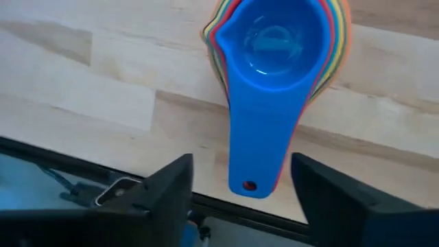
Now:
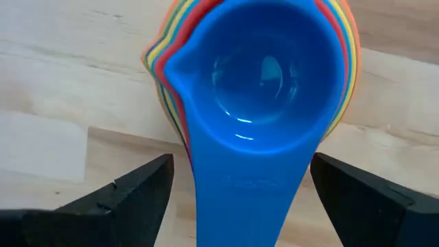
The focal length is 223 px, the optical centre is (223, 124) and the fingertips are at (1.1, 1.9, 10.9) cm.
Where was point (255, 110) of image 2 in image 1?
[272, 65]
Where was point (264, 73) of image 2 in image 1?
[279, 41]
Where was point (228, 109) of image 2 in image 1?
[254, 64]
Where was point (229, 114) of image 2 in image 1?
[253, 68]
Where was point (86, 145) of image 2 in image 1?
[153, 103]
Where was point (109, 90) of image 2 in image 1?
[171, 63]
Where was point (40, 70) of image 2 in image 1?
[124, 48]
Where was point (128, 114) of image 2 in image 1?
[184, 81]
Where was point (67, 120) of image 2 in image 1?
[141, 84]
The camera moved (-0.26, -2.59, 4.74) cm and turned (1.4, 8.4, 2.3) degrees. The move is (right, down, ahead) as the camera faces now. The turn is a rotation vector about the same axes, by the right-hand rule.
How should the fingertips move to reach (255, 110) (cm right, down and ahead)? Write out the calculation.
Match in image 1: (272, 65)
Lens distortion: small
Without the rotation = (272, 65) rotated by (-1.4, -8.4, -2.3) degrees = (236, 71)
Parallax in y = 71 - 110 = -39 px
Pixels from centre = 71 - 124 = -53 px
Depth = (focal length * move down - pixels from centre * move ahead) / parallax = (223 * (-2.59) - (-53) * 4.74) / (-39) = (-577.57 - (-251.22)) / (-39) = -326.35 / (-39) = 8.4 cm
Right of the camera = (x - centre x) * depth / focal length = (255 - 223) * 8.4 / 223 = 1.2 cm
Down from the camera = (y - centre y) * depth / focal length = (110 - 124) * 8.4 / 223 = -0.5 cm
From the fingertips = (right, down, depth) - fingertips = (1.2, -0.5, 8.4) - (1.1, 1.9, 10.9) = (0.1, -2.4, -2.5) cm
Is that point where the fingertips would close? no
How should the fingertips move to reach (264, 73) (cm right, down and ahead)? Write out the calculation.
Match in image 1: (279, 41)
Lens distortion: small
Without the rotation = (279, 41) rotated by (-1.4, -8.4, -2.3) degrees = (242, 48)
Parallax in y = 48 - 73 = -25 px
Pixels from centre = 48 - 124 = -76 px
Depth = (focal length * move down - pixels from centre * move ahead) / parallax = (223 * (-2.59) - (-76) * 4.74) / (-25) = (-577.57 - (-360.24)) / (-25) = -217.33 / (-25) = 8.7 cm
Right of the camera = (x - centre x) * depth / focal length = (264 - 223) * 8.7 / 223 = 1.6 cm
Down from the camera = (y - centre y) * depth / focal length = (73 - 124) * 8.7 / 223 = -2.0 cm
From the fingertips = (right, down, depth) - fingertips = (1.6, -2.0, 8.7) - (1.1, 1.9, 10.9) = (0.5, -3.9, -2.2) cm
Is that point where the fingertips would close? no
